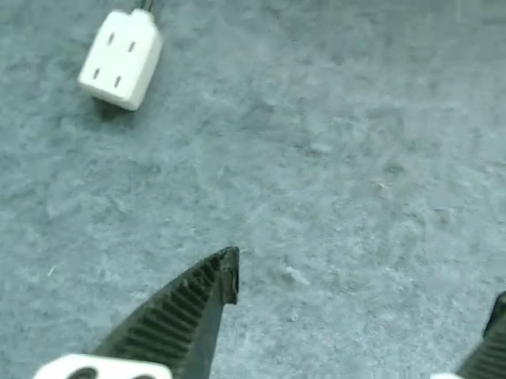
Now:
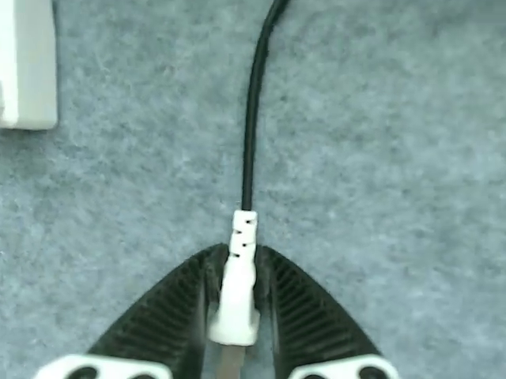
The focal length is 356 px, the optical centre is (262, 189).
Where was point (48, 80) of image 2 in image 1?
out of view
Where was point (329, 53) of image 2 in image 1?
out of view
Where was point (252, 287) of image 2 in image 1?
out of view
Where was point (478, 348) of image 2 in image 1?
[34, 58]
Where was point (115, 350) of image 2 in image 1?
on the gripper
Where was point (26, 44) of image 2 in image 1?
out of view
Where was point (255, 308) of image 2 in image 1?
out of view
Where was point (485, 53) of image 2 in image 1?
out of view
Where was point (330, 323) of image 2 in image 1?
on the gripper
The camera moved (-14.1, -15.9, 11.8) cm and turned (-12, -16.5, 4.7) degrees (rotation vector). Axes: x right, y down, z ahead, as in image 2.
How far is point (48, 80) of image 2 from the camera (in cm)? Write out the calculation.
Match in image 1: out of view, so can't triangulate
Estimated depth ≈ 12.0 cm
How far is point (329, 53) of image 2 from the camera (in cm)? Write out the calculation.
Match in image 1: out of view, so can't triangulate
Estimated depth ≈ 10.0 cm
